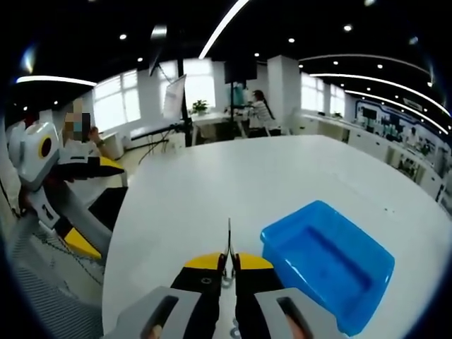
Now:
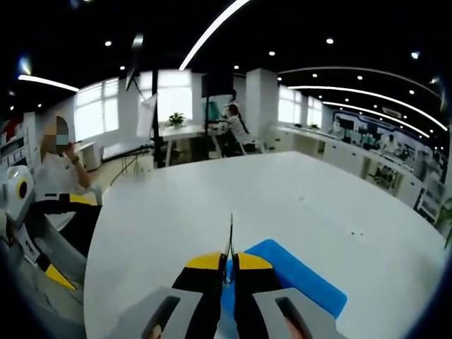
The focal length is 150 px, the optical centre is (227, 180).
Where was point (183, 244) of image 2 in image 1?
[226, 211]
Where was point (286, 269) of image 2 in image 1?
[336, 232]
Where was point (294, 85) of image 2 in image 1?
[315, 73]
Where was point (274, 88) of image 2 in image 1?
[296, 75]
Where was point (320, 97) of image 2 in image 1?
[342, 86]
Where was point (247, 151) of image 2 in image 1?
[273, 135]
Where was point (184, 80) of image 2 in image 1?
[205, 68]
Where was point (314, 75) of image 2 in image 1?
[335, 62]
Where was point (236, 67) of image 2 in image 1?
[256, 54]
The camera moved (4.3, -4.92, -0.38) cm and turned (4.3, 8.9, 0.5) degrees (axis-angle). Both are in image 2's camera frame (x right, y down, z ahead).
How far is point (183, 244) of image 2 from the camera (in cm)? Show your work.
Same point in image 1: (226, 211)
Lens distortion: too large to triangulate
Depth ≈ 26.7 cm
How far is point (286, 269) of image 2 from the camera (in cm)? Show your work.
Same point in image 1: (336, 232)
Lens distortion: too large to triangulate
Depth ≈ 18.9 cm
